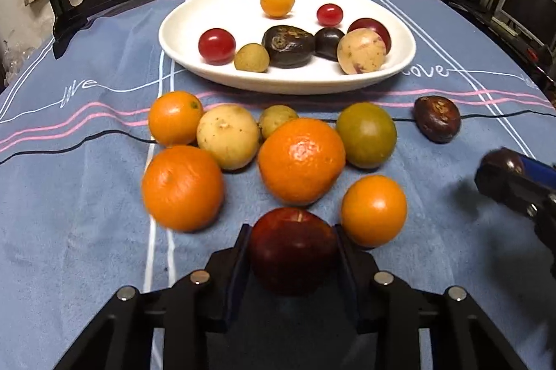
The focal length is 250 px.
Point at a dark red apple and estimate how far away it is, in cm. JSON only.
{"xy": [292, 249], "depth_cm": 9.0}
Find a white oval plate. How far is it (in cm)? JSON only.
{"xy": [192, 64], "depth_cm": 15.2}
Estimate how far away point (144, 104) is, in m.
0.179
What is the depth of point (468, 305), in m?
0.055
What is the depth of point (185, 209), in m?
0.109
